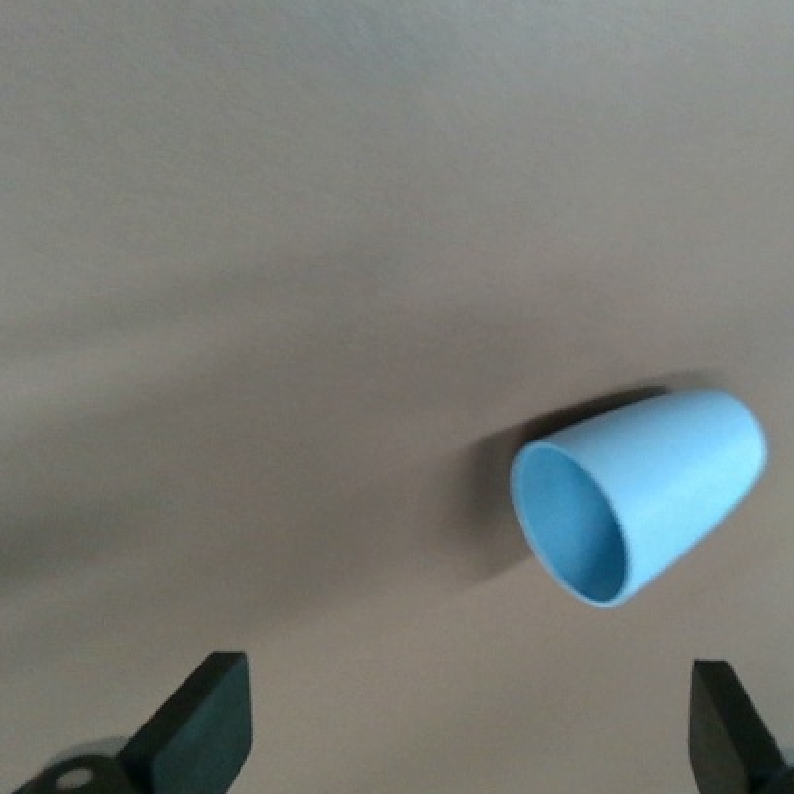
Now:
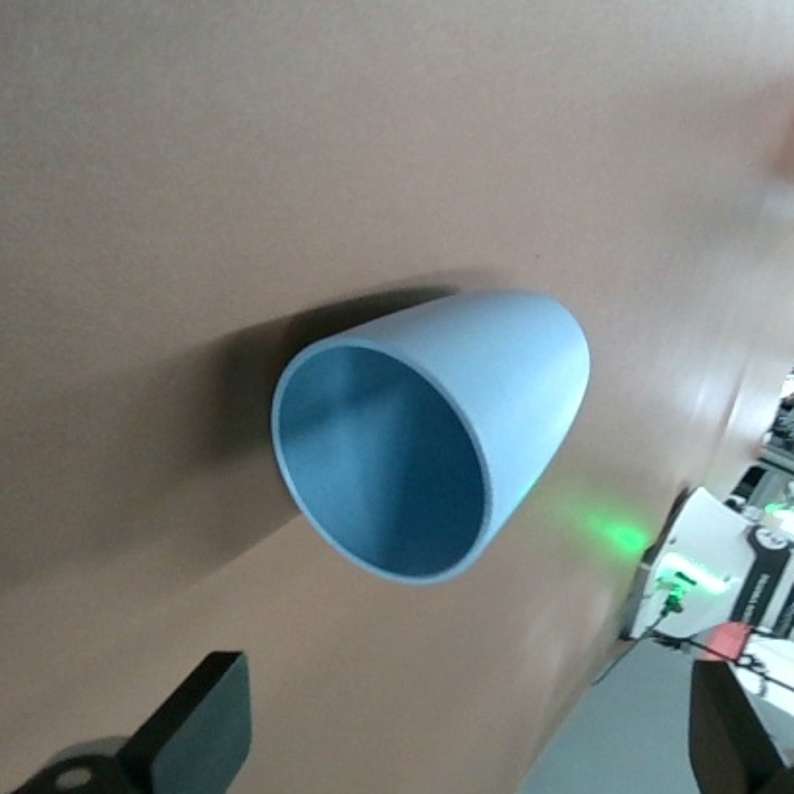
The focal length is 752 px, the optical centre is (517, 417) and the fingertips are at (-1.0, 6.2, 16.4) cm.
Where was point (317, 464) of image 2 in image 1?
[545, 519]
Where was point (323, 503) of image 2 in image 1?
[549, 545]
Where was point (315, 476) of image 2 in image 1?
[544, 527]
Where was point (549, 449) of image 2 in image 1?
[706, 523]
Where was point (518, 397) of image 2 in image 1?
[670, 484]
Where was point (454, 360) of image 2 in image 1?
[617, 458]
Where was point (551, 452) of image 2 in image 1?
[710, 525]
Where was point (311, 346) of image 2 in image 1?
[528, 447]
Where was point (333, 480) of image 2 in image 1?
[556, 530]
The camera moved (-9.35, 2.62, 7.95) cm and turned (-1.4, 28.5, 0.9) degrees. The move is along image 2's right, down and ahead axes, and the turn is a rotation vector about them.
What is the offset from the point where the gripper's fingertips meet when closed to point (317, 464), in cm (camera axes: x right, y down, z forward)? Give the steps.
Match in image 1: (545, 519)
Lens distortion: small
With the camera's turn undone = (545, 519) rotated by (1.4, -28.5, -0.9) degrees = (147, 513)
Shift in x = 147 - 317 = -170 px
Pixels from centre = 147 - 517 = -370 px
Depth = (focal length * move right - pixels from centre * move ahead) / shift = (752 * (-9.35) - (-370) * 7.95) / (-170) = (-7031.2 - (-2941.5)) / (-170) = -4089.7 / (-170) = 24.1 cm
Right of the camera = (x - centre x) * depth / focal length = (317 - 517) * 24.1 / 752 = -6.4 cm
Down from the camera = (y - centre y) * depth / focal length = (464 - 417) * 24.1 / 752 = 1.5 cm
From the fingertips = (right, down, depth) - fingertips = (-6.4, 1.5, 24.1) - (-1.0, 6.2, 16.4) = (-5.4, -4.7, 7.7) cm
Is that point where the fingertips would close? no
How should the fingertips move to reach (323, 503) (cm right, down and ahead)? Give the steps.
Match in image 1: (549, 545)
Lens distortion: small
With the camera's turn undone = (549, 545) rotated by (1.4, -28.5, -0.9) degrees = (152, 542)
Shift in x = 152 - 323 = -171 px
Pixels from centre = 152 - 517 = -365 px
Depth = (focal length * move right - pixels from centre * move ahead) / shift = (752 * (-9.35) - (-365) * 7.95) / (-171) = (-7031.2 - (-2901.75)) / (-171) = -4129.45 / (-171) = 24.1 cm
Right of the camera = (x - centre x) * depth / focal length = (323 - 517) * 24.1 / 752 = -6.2 cm
Down from the camera = (y - centre y) * depth / focal length = (503 - 417) * 24.1 / 752 = 2.8 cm
From the fingertips = (right, down, depth) - fingertips = (-6.2, 2.8, 24.1) - (-1.0, 6.2, 16.4) = (-5.2, -3.4, 7.7) cm
Is that point where the fingertips would close? no
